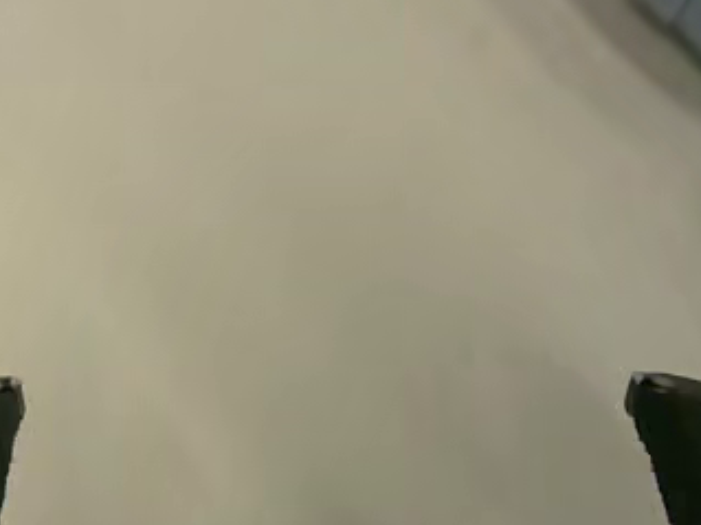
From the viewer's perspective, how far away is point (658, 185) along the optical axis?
18.6 centimetres

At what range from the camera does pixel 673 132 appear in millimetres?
192

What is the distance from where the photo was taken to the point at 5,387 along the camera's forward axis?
94mm

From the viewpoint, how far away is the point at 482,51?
0.196 meters

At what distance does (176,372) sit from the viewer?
0.150m

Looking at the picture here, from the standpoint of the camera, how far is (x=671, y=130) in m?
0.193

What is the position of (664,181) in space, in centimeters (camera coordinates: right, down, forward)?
(6.3, -1.6, 18.6)

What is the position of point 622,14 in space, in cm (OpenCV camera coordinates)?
(5.9, -5.4, 20.6)

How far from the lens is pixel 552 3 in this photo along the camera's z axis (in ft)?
0.671

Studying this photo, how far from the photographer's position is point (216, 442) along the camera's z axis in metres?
0.145

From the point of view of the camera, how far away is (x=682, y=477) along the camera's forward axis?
0.093 metres
